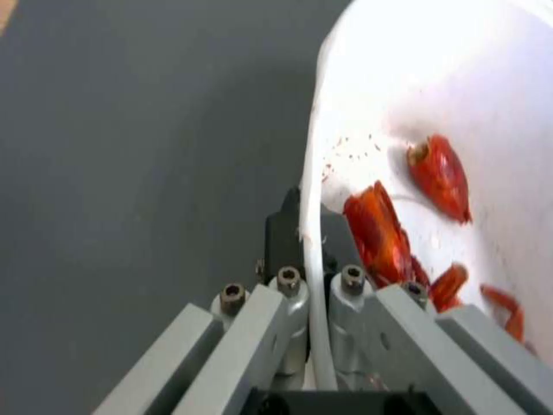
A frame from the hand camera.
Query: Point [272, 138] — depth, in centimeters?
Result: 20.3
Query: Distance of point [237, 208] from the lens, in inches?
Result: 7.2
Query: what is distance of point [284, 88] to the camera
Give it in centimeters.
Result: 21.9
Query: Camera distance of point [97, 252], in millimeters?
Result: 153
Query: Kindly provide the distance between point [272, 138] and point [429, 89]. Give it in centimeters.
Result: 10.8
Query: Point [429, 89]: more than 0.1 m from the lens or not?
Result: yes
